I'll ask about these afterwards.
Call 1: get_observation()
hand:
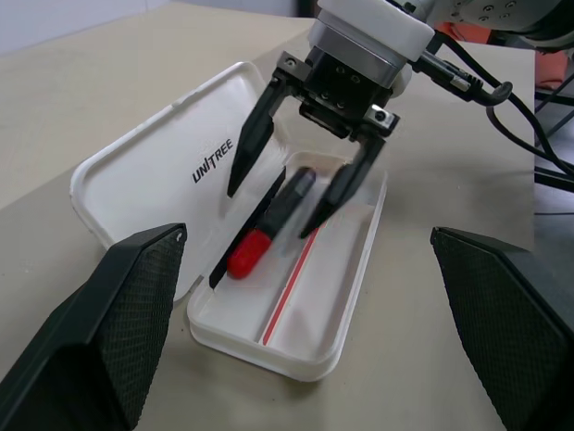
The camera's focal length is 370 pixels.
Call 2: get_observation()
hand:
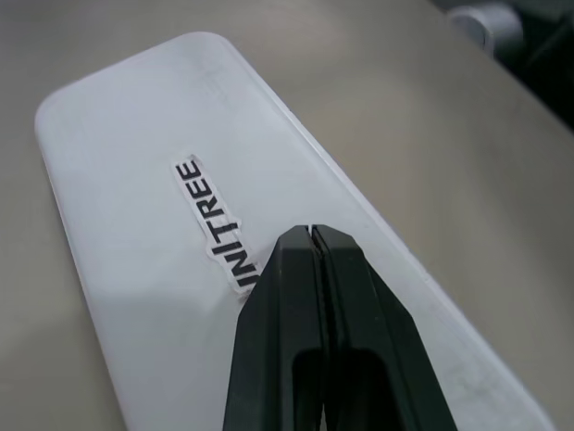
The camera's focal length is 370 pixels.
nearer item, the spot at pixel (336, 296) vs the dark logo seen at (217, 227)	the spot at pixel (336, 296)
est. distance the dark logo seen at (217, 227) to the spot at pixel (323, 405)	61 mm
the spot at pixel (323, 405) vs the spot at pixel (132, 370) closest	the spot at pixel (323, 405)
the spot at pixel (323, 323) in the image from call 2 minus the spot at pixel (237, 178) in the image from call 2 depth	-54 mm
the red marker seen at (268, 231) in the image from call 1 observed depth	270 mm
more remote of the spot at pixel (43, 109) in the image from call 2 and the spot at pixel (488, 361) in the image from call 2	the spot at pixel (43, 109) in the image from call 2
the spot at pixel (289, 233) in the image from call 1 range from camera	289 mm
